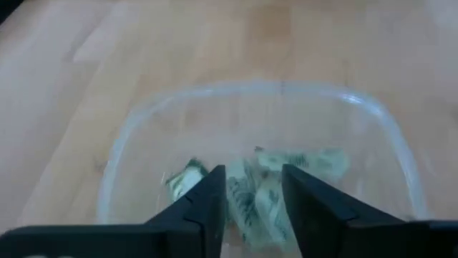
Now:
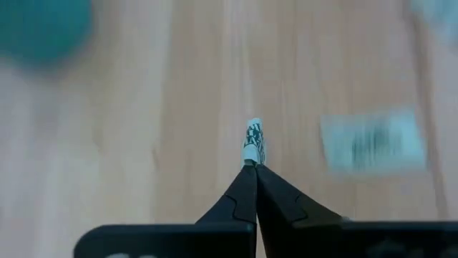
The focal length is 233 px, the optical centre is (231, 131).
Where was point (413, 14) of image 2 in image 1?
out of view
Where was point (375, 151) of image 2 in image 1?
out of view
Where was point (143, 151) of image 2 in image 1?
out of view
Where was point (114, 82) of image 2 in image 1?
out of view
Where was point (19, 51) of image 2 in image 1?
out of view
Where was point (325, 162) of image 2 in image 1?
out of view
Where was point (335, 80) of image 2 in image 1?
out of view
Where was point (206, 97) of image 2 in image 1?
out of view
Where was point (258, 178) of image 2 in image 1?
on the gripper
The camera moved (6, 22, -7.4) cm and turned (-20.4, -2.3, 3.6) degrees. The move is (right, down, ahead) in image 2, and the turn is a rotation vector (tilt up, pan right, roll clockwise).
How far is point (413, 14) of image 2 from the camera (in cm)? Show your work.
Match in image 1: out of view, so can't triangulate
Depth ≈ 17.1 cm
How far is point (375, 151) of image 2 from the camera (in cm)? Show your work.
Match in image 1: out of view, so can't triangulate
Depth ≈ 15.3 cm
